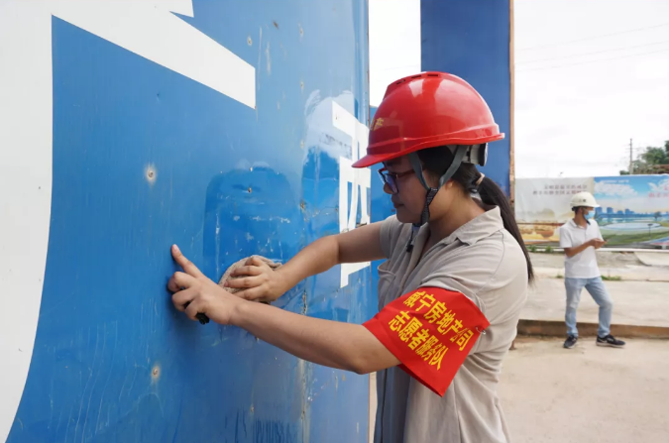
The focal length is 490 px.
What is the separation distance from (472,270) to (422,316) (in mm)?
161

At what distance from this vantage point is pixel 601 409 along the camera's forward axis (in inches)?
149

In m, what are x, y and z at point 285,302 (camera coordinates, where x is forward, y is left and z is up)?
(1.49, 0.15, -0.25)

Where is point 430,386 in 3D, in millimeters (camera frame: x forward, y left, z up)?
(1025, -201, -344)

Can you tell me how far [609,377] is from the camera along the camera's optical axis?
4500 millimetres

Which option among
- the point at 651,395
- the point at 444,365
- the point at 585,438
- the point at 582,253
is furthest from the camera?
the point at 582,253

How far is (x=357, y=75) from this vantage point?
88.9 inches

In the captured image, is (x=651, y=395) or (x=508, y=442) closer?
(x=508, y=442)

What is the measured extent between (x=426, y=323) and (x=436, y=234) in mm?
397

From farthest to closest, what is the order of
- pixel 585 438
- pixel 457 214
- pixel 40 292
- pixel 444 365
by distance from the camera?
pixel 585 438
pixel 457 214
pixel 444 365
pixel 40 292

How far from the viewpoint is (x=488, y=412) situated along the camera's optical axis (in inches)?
48.5

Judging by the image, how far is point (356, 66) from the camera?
2.23m

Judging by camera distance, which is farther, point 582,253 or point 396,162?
point 582,253

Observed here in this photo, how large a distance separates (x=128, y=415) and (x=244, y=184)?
0.56m

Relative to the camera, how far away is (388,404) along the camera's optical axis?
135 centimetres

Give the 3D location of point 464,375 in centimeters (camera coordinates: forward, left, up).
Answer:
(119, -32, -37)

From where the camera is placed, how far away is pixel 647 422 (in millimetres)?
3547

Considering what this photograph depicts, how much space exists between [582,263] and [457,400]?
15.3 ft

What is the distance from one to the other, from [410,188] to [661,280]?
11378 millimetres

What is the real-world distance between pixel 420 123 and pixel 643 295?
9.07m

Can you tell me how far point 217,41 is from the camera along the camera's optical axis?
1068 mm

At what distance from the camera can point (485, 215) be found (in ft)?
4.03
